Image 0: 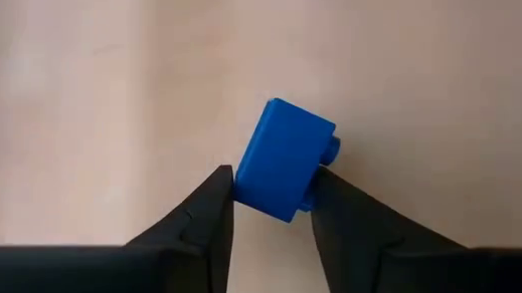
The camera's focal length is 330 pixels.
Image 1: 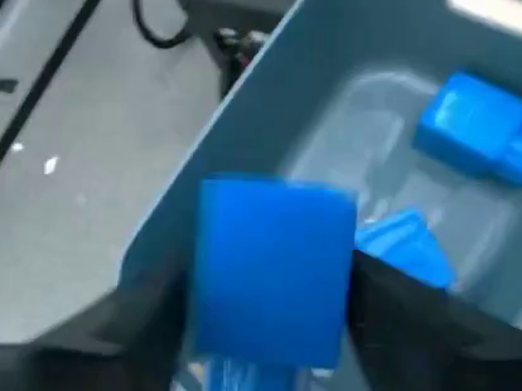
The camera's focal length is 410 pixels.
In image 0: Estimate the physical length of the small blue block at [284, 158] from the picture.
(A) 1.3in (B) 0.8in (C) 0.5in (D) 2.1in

A

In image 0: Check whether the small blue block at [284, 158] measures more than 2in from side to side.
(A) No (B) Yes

A

